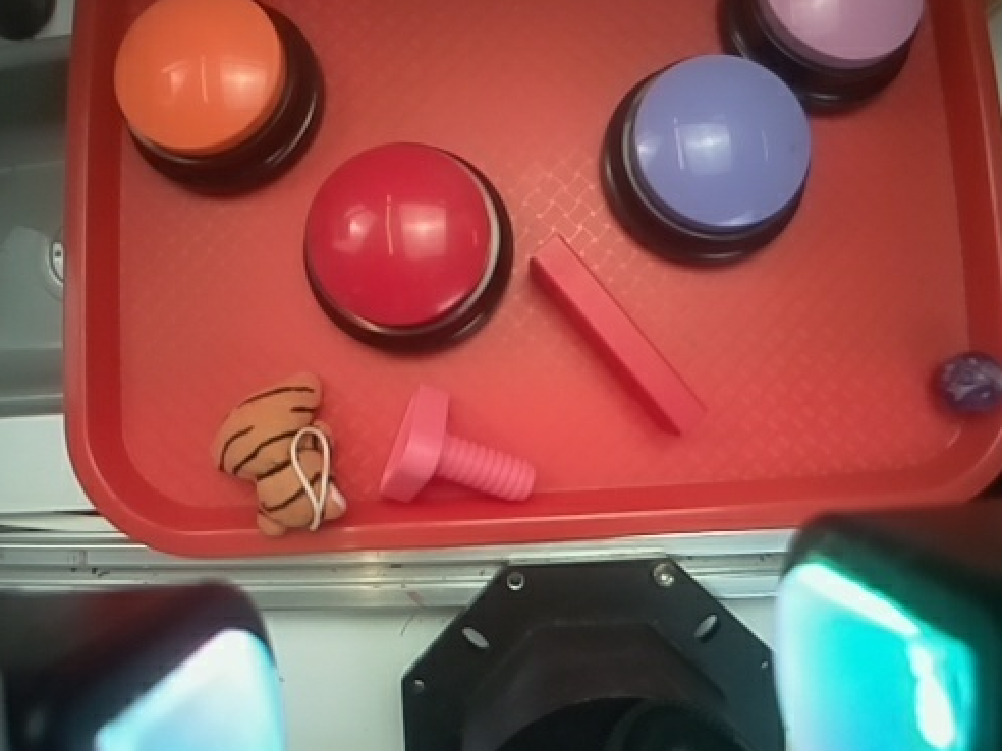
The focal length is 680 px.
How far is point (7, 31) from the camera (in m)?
0.285
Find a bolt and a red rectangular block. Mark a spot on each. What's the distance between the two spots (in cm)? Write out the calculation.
Bolt: pixel (449, 454), depth ~ 25.7 cm
Red rectangular block: pixel (616, 336), depth ~ 25.8 cm
Offset in the image plane ~ 7.8 cm
Depth offset = 25.8 - 25.7 = 0.1 cm
Total distance = sqrt(offset in the image plane**2 + depth offset**2) = sqrt(7.8**2 + 0.1**2) = 7.8 cm
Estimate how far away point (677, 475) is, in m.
0.286
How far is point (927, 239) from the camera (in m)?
0.300
